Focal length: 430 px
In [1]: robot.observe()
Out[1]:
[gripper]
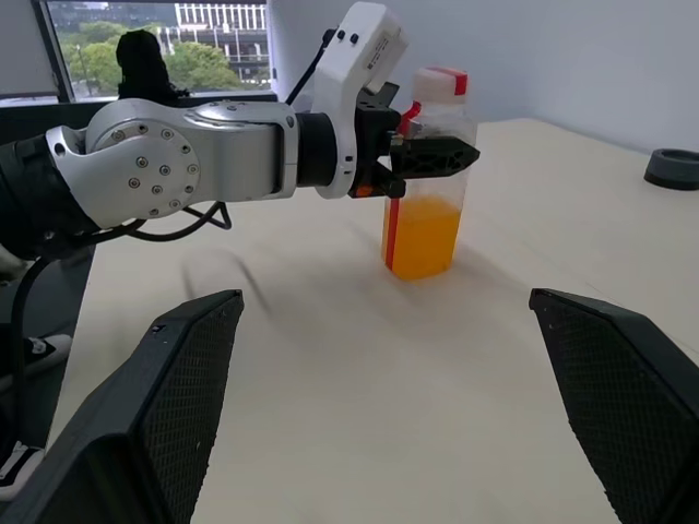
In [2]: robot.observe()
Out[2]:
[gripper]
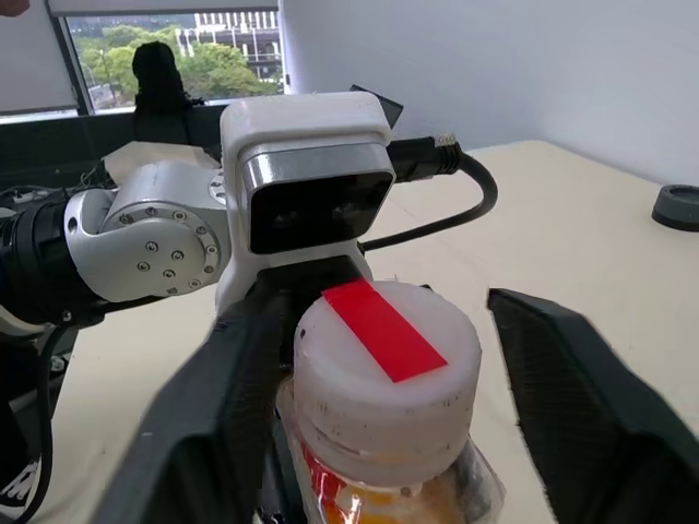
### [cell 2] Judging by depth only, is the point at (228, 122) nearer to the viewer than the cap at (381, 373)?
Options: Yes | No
No

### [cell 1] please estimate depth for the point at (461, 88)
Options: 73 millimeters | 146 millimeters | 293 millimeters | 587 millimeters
293 millimeters

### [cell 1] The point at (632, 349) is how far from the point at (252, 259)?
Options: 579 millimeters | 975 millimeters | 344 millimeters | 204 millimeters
344 millimeters

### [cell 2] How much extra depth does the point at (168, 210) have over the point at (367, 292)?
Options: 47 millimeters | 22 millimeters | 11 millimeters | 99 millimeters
99 millimeters

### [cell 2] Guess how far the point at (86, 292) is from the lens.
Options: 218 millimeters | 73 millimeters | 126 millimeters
218 millimeters

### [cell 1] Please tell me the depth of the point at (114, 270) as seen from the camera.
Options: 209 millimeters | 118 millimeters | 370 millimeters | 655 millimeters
370 millimeters

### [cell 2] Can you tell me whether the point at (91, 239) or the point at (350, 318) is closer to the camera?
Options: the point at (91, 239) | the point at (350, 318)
the point at (350, 318)

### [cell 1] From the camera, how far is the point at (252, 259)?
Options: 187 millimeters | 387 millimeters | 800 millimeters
387 millimeters

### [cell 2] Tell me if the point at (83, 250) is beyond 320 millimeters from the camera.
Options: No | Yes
No

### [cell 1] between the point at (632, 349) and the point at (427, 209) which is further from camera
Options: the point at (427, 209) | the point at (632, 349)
the point at (427, 209)

